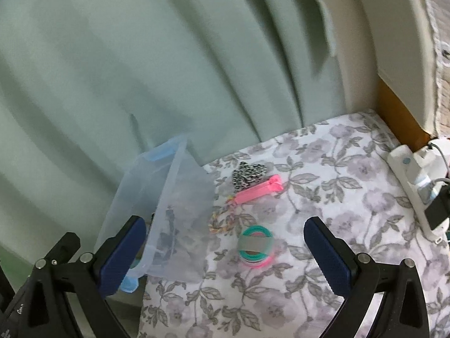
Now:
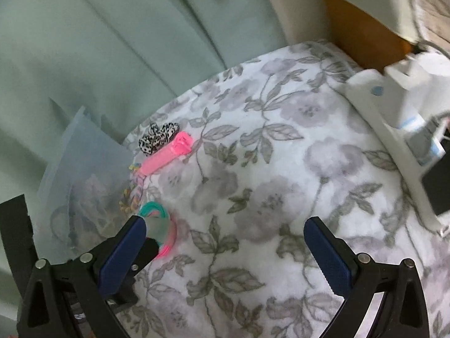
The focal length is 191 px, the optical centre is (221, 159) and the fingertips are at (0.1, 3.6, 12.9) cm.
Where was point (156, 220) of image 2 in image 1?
[262, 238]
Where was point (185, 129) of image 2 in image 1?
[273, 171]
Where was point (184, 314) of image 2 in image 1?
[281, 306]
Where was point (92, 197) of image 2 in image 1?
[185, 218]
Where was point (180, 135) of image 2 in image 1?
[275, 177]
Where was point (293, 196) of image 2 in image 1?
[357, 222]
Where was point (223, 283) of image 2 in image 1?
[315, 278]
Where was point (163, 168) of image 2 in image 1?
[256, 200]
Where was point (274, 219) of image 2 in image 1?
[346, 235]
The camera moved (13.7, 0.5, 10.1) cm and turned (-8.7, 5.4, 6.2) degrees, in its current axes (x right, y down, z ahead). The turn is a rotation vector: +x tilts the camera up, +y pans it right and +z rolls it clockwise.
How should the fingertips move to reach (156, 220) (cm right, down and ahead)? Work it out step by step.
In image 1: (262, 238)
Lens distortion: too large to triangulate
Depth ≈ 22.2 cm
Right of the camera ≈ -8.2 cm
Down from the camera ≈ 7.6 cm
From the fingertips = (right, down, depth) - fingertips = (-8.2, 7.6, 22.2) - (0.1, 3.6, 12.9) = (-8.3, 4.0, 9.3) cm
Between the fingers? no
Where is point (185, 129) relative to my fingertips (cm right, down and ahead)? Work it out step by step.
In image 1: (273, 171)
Lens distortion: small
With the camera's turn undone = (273, 171) rotated by (8.7, -5.4, -6.2) degrees = (254, 137)
Parallax in x = 254 - 185 = 69 px
Pixels from centre = 254 - 221 = 33 px
Depth = (focal length · move right - pixels from centre · move ahead) / parallax = (191 · 13.7 - 33 · 10.1) / 69 = (2616.7 - 333.3) / 69 = 2283.4 / 69 = 33.1 cm
Right of the camera ≈ -6.4 cm
Down from the camera ≈ -5.4 cm
From the fingertips = (right, down, depth) - fingertips = (-6.4, -5.4, 33.1) - (0.1, 3.6, 12.9) = (-6.5, -9.0, 20.2) cm
Between the fingers? no
